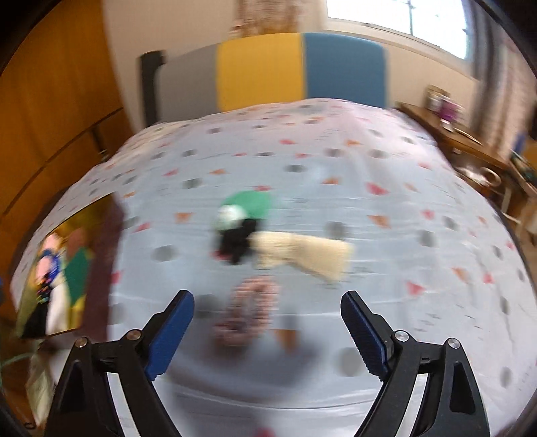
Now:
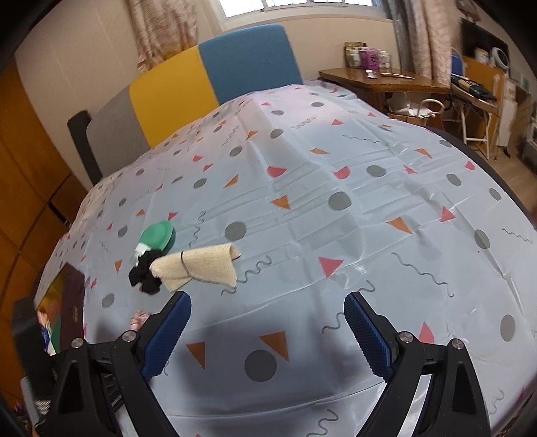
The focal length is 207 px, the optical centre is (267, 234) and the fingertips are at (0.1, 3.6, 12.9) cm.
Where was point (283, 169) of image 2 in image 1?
[382, 190]
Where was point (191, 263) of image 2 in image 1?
[304, 248]
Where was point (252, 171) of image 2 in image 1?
[353, 179]
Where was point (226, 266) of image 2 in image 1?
[336, 262]
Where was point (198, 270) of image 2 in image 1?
[309, 257]
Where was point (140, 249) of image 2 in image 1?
[236, 212]
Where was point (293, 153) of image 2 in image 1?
[392, 179]
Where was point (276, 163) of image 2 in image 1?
[376, 182]
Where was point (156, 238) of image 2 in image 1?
[253, 207]
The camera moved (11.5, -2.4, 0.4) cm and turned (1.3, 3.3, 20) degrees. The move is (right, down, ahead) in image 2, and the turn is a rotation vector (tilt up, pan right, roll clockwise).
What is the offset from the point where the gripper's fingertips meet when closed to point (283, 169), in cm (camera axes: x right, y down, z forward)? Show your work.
In image 1: (382, 190)
Lens distortion: too large to triangulate
Estimated depth ≈ 31.4 cm
Right of the camera ≈ 2.6 cm
Down from the camera ≈ -10.2 cm
From the fingertips = (right, down, depth) − fingertips = (2.6, -10.2, 31.4) − (0.1, 3.6, 12.9) = (2.5, -13.8, 18.5) cm
Between the fingers? no
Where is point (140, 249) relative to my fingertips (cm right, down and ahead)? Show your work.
In image 1: (236, 212)
Lens distortion: too large to triangulate
Estimated depth ≈ 26.0 cm
Right of the camera ≈ -18.4 cm
Down from the camera ≈ 2.2 cm
From the fingertips = (right, down, depth) − fingertips = (-18.4, 2.2, 26.0) − (0.1, 3.6, 12.9) = (-18.5, -1.4, 13.1) cm
Between the fingers? no
